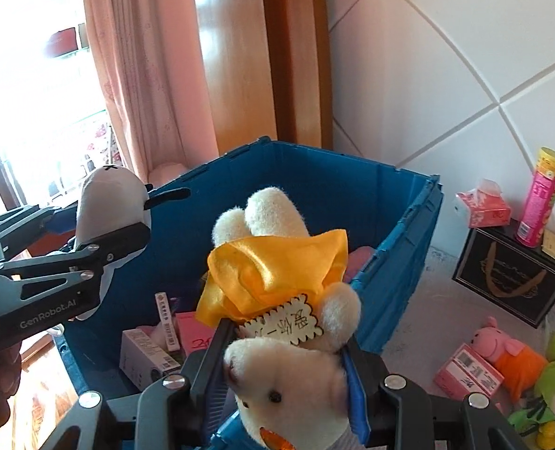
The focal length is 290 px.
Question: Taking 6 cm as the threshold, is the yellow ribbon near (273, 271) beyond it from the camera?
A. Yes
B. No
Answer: A. Yes

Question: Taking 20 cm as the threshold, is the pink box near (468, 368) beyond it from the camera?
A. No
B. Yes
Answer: B. Yes

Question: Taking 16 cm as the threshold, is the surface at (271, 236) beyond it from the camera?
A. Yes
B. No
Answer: B. No

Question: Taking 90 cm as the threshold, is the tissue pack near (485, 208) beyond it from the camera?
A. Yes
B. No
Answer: B. No

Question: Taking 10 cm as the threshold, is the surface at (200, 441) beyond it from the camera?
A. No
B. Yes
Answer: A. No

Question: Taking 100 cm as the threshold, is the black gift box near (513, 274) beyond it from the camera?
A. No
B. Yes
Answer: A. No

